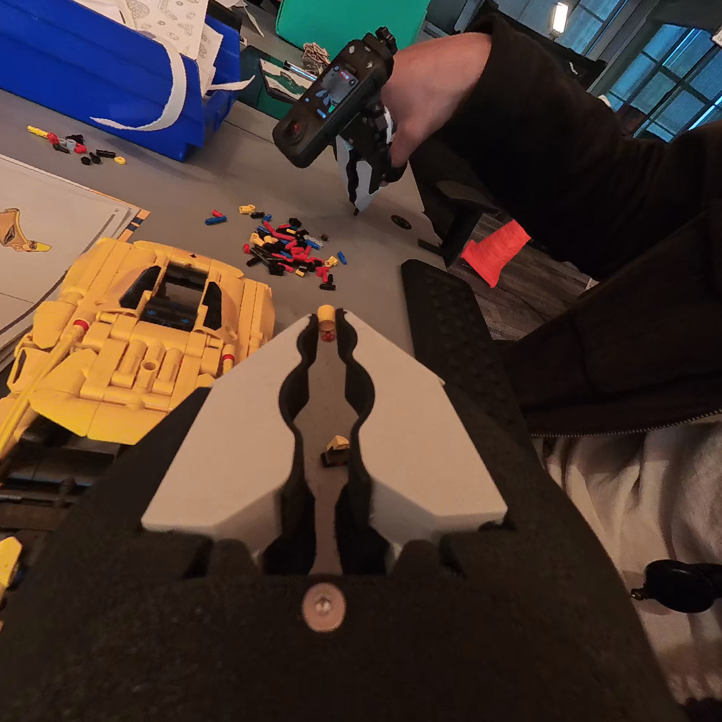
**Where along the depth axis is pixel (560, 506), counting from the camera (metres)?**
Depth: 0.071 metres.

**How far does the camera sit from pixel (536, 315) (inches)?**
Approximately 101.3 inches.

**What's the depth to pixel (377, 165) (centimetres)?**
Roughly 38.3 centimetres from the viewpoint.

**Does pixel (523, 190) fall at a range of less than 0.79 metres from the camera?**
Yes.

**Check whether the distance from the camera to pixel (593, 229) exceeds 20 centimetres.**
Yes.

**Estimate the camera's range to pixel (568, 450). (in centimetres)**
Close to 39.1 centimetres.

